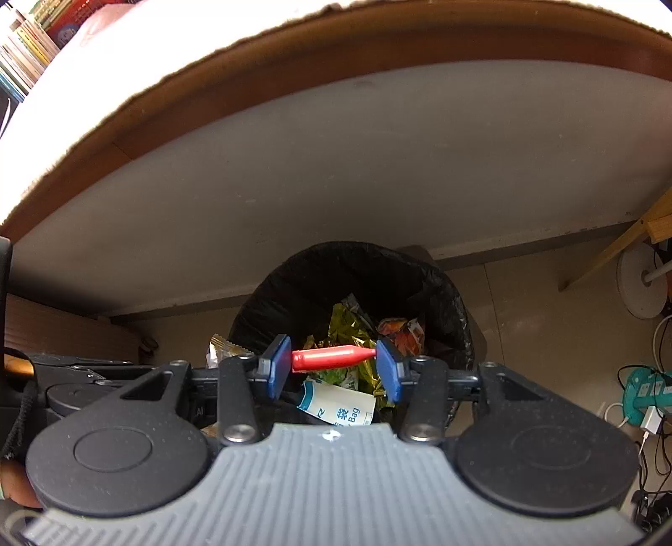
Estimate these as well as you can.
Prompt: How far into the scene is the colourful wrapper at (403, 332), counting from the camera (cm)? Return JSON.
Response: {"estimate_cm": 54.3}

Prompt: How far does the point at (386, 270) lie from the point of view of this shot (cm)? Return JSON.
Response: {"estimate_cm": 51.9}

Prompt: Locate a black liner and estimate the distance from the camera (cm). Return JSON.
Response: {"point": [294, 294], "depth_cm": 55.0}

Prompt: Point to a crumpled gold foil wrapper, then give the depth in cm. Return JSON.
Response: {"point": [349, 328], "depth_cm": 59.4}

